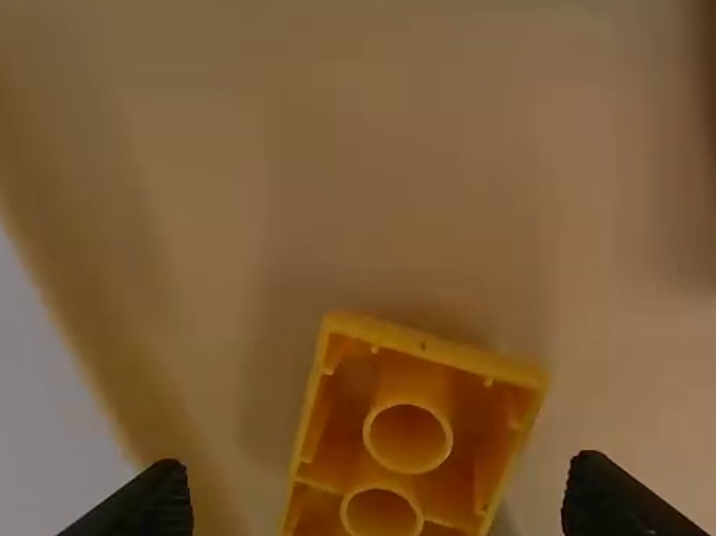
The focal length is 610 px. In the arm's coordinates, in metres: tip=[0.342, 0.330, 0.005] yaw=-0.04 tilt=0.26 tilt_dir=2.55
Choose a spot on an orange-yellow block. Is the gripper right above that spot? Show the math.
Orange-yellow block: at (404, 477)
Where the gripper would land: (379, 489)
Gap right in the image ≈ 0.004 m
Gap up in the image ≈ 0.001 m
Image right, in the arm's axes = (cos(yaw), sin(yaw)) = (cos(-0.04), sin(-0.04)) = (0.999, -0.040)
Image up, in the arm's axes = (-sin(yaw), cos(yaw)) = (0.040, 0.999)
Move = gap right * image right + gap up * image up = 0.004 * (0.999, -0.040) + 0.001 * (0.040, 0.999) = (0.004, 0.001) m
Target = tip + move = (0.342, 0.330) + (0.004, 0.001) = (0.346, 0.331) m
Distance to move = sqrt(0.004^2 + 0.001^2) = 0.004 m
Lined up (within 0.02 m)? 0.004 < 0.02, so yes
